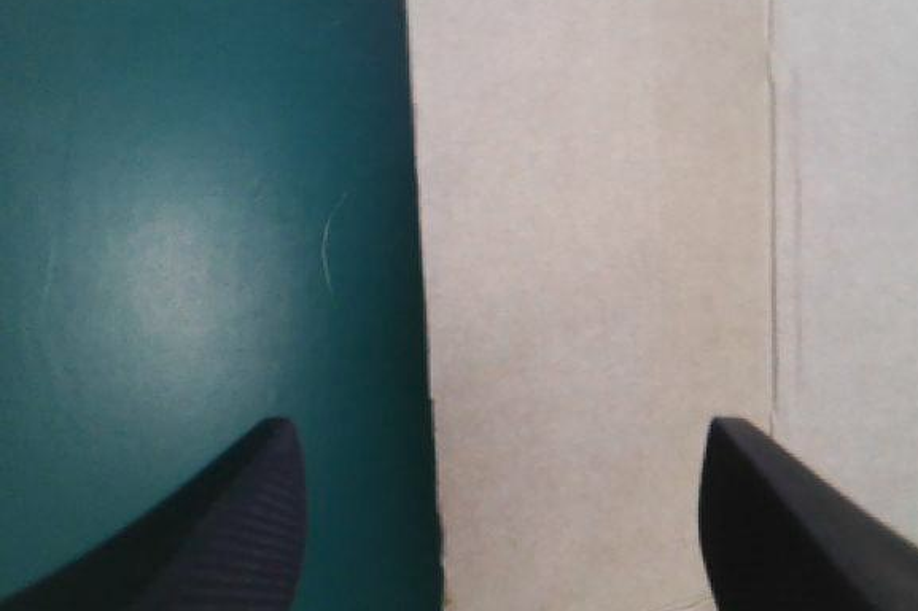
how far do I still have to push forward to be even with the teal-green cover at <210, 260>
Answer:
Around 10.8 centimeters forward.
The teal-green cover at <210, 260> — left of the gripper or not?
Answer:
yes
